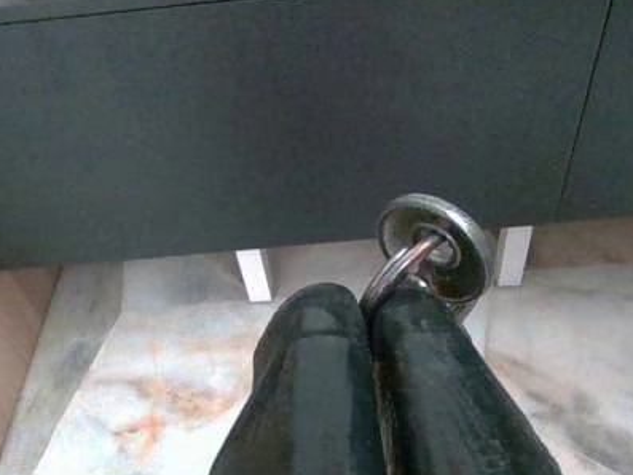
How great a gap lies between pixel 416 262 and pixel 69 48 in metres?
0.630

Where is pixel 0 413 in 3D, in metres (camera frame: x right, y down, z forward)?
(-0.454, 0.253, 0.915)

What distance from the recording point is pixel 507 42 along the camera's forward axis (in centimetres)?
63.9

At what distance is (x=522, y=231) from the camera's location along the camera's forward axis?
929 millimetres

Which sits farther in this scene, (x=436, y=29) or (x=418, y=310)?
(x=436, y=29)

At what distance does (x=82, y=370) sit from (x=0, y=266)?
231 mm

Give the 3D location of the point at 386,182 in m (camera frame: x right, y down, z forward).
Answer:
(0.082, -0.064, 0.760)

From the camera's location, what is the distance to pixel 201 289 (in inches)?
43.03

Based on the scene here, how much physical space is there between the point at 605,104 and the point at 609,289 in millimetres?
402

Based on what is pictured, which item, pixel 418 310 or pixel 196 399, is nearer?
pixel 418 310

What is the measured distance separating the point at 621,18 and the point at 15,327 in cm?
89.9

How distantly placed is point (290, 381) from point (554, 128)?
711 millimetres

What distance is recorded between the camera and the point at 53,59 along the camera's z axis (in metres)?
0.644

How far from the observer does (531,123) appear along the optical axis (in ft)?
2.317

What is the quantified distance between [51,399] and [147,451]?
19.0 cm

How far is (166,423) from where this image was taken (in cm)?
91.7

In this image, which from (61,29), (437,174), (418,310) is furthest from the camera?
(437,174)

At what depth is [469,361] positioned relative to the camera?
70 mm

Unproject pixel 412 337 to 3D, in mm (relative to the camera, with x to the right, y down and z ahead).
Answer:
(11, 12, 76)

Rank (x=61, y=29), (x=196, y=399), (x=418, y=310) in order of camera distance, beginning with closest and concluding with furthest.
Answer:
(x=418, y=310), (x=61, y=29), (x=196, y=399)

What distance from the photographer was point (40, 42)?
633 millimetres

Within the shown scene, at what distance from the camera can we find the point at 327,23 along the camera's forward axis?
0.623 m

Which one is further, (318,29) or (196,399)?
(196,399)
